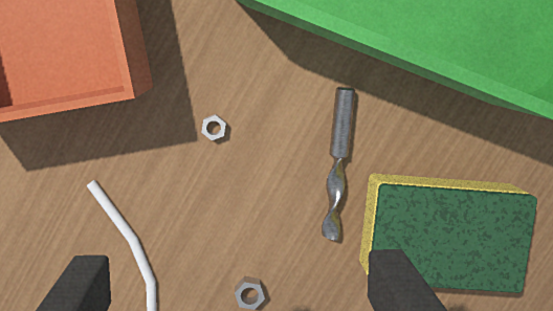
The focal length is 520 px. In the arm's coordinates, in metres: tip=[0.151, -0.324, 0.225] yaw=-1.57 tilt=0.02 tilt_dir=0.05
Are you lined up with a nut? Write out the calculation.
Nut: pixel (211, 134)
Spot straight below the gripper: (238, 154)
Offset right in the image ≈ -0.016 m
Offset up in the image ≈ 0.013 m
Image right, in the arm's axes = (cos(yaw), sin(yaw)) = (cos(-1.57), sin(-1.57)) = (0.001, -1.000)
Image up, in the arm's axes = (-sin(yaw), cos(yaw)) = (1.000, 0.001)
Move = offset right * image right + offset up * image up = -0.016 * (0.001, -1.000) + 0.013 * (1.000, 0.001) = (0.013, 0.016) m
Goal = tip + move = (0.151, -0.324) + (0.013, 0.016) = (0.164, -0.308) m
Length of the move = sqrt(0.013^2 + 0.016^2) = 0.021 m
Lined up (within 0.02 m)? 0.021 >= 0.02, so no
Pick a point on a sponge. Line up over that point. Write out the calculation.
Sponge: pixel (451, 229)
Spot straight below the gripper: (238, 154)
Offset right in the image ≈ 0.116 m
Offset up in the image ≈ -0.038 m
Image right, in the arm's axes = (cos(yaw), sin(yaw)) = (cos(-1.57), sin(-1.57)) = (0.001, -1.000)
Image up, in the arm's axes = (-sin(yaw), cos(yaw)) = (1.000, 0.001)
Move = offset right * image right + offset up * image up = 0.116 * (0.001, -1.000) + (-0.038) * (1.000, 0.001) = (-0.038, -0.116) m
Goal = tip + move = (0.151, -0.324) + (-0.038, -0.116) = (0.113, -0.440) m
Length of the move = sqrt((-0.038)^2 + (-0.116)^2) = 0.122 m
Lined up before moving (within 0.02 m)? 0.122 >= 0.02, so no
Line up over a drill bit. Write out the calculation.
Drill bit: pixel (338, 154)
Spot straight below the gripper: (238, 154)
Offset right in the image ≈ 0.056 m
Offset up in the image ≈ 0.002 m
Image right, in the arm's axes = (cos(yaw), sin(yaw)) = (cos(-1.57), sin(-1.57)) = (0.001, -1.000)
Image up, in the arm's axes = (-sin(yaw), cos(yaw)) = (1.000, 0.001)
Move = offset right * image right + offset up * image up = 0.056 * (0.001, -1.000) + 0.002 * (1.000, 0.001) = (0.002, -0.056) m
Goal = tip + move = (0.151, -0.324) + (0.002, -0.056) = (0.153, -0.380) m
Length of the move = sqrt(0.002^2 + (-0.056)^2) = 0.056 m
Lined up before moving (within 0.02 m)? 0.056 >= 0.02, so no
